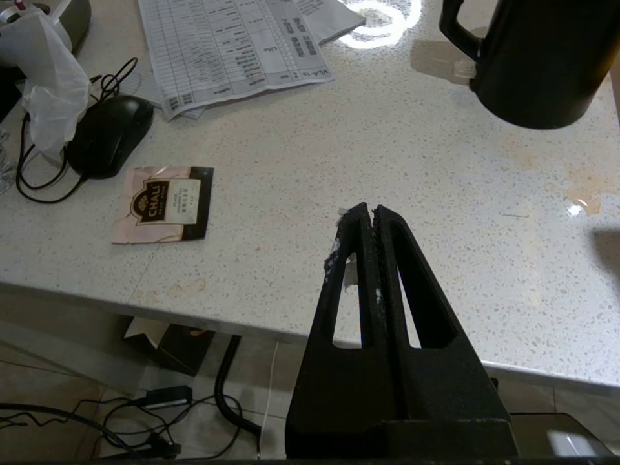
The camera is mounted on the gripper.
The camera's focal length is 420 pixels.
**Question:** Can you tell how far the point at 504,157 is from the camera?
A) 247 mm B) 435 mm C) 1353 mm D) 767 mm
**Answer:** B) 435 mm

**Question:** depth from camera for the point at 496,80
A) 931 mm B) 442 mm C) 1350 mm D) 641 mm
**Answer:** B) 442 mm

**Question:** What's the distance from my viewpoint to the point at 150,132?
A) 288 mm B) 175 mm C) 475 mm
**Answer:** C) 475 mm

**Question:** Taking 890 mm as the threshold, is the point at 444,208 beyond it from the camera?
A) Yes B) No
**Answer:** B) No

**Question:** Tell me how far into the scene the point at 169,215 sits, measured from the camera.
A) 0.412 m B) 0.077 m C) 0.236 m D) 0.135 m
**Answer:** A) 0.412 m

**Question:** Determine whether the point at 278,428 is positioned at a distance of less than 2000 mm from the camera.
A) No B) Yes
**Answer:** B) Yes

